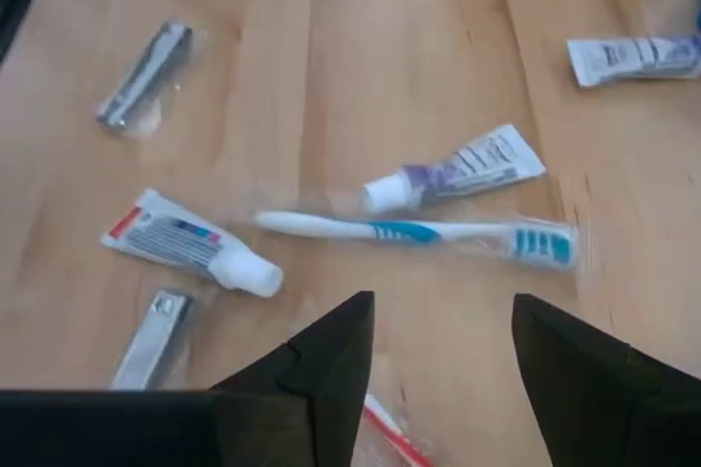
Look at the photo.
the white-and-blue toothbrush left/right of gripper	right
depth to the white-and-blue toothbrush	20.3 cm
